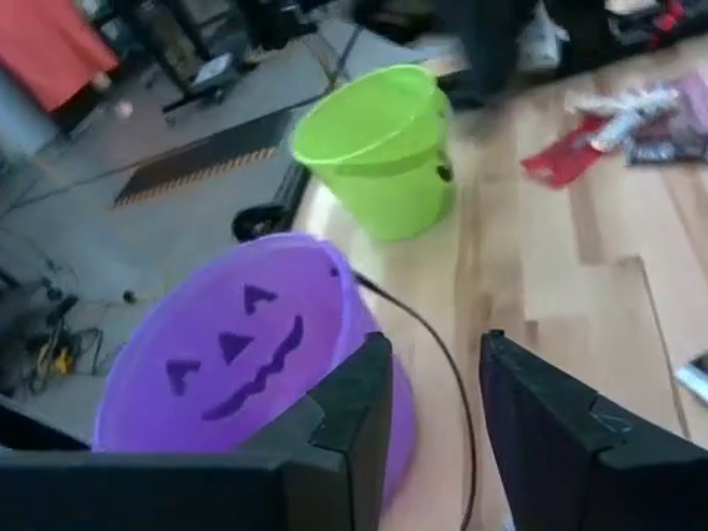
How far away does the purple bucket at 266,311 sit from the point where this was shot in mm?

366 millimeters

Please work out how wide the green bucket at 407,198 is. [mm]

168 millimeters

